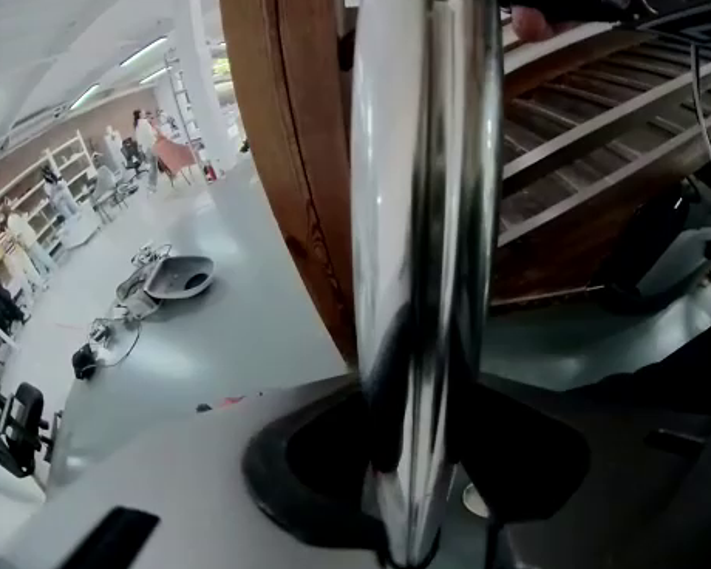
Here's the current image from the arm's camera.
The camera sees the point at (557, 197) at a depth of 22.2 inches.
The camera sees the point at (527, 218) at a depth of 24.2 inches.
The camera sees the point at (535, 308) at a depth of 34.1 inches.
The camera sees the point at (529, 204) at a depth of 25.5 inches.
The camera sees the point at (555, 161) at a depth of 13.2 inches.
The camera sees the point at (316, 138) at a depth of 12.4 inches.
